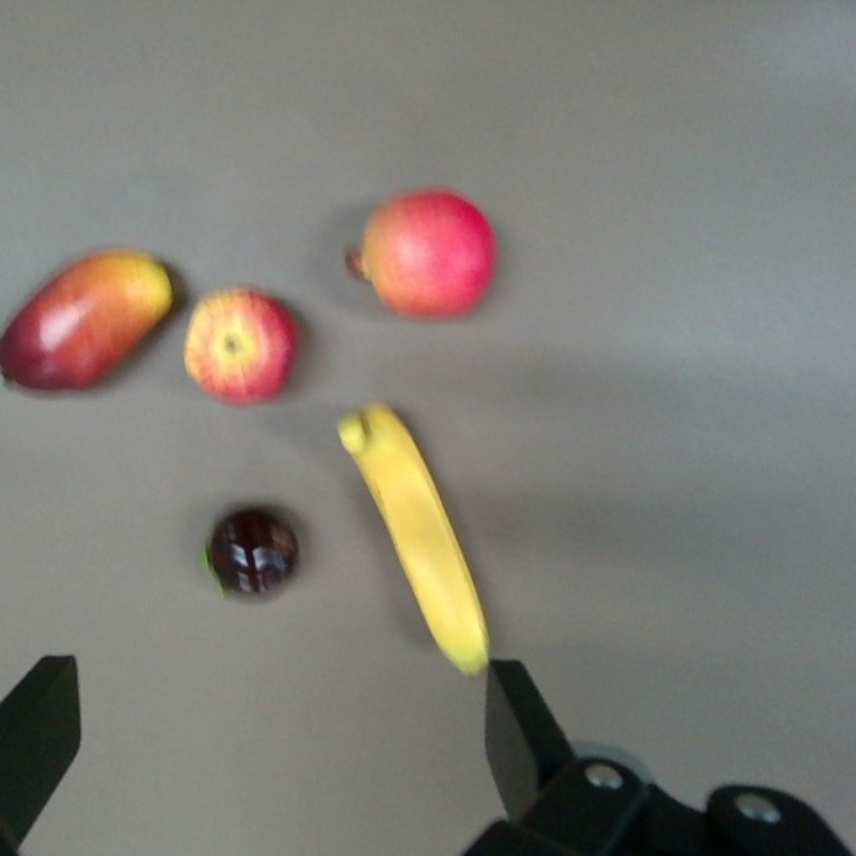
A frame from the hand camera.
Looking from the camera, where would a wedge on the apple located at 242,333 stop it from drifting sideways into the oval fruit located at 108,297, right or left?
Left.
Moving sideways at a steady speed, the apple located at 242,333 would exit the picture quickest by heading which way, left or right?
Left.
Trading the positions of the banana located at 377,440 and the oval fruit located at 108,297, which of them, the oval fruit located at 108,297 or the banana located at 377,440, moves to the left?
The banana.
If you scatter-plot the objects' pixel coordinates on matplotlib's default y-up axes without inverting them, which of the banana located at 377,440 or the oval fruit located at 108,297 is plotted higher?
The banana.
